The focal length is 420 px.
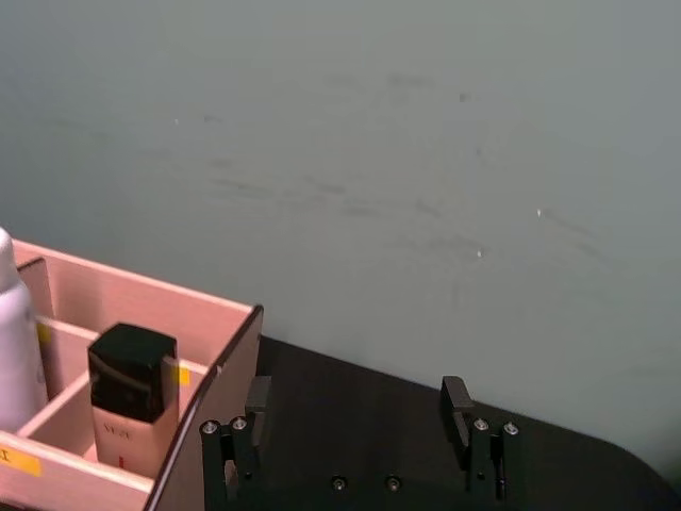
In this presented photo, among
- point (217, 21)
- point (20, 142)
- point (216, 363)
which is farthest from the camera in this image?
point (20, 142)

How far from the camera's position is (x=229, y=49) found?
1.213 ft

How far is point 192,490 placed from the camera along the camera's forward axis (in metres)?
0.23

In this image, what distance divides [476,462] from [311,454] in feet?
0.83

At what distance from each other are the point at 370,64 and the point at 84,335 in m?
0.29

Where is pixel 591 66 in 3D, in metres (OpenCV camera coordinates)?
(0.192, -0.143, 0.314)

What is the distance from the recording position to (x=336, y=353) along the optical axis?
1.564 ft

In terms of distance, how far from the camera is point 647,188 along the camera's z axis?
1.111 ft

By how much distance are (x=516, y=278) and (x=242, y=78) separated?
31.4cm

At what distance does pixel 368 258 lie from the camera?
0.42 metres

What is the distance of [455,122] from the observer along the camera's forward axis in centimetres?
35.2

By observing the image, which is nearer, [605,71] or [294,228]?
[605,71]

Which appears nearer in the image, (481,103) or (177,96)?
(481,103)

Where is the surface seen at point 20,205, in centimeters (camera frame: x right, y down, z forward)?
(-38.2, -6.0, 50.1)

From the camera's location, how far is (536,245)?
1.238ft

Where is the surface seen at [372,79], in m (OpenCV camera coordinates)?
(0.030, -0.149, 0.353)

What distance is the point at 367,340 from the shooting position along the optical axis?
46.0 centimetres

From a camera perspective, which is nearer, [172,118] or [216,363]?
[216,363]

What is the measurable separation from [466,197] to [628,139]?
13.0 centimetres

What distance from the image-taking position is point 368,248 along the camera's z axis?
16.41 inches

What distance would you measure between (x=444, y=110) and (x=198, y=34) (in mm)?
227

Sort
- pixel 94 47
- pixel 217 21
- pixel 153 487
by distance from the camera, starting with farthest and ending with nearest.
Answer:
1. pixel 94 47
2. pixel 217 21
3. pixel 153 487

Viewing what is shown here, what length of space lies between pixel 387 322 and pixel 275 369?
0.13 metres
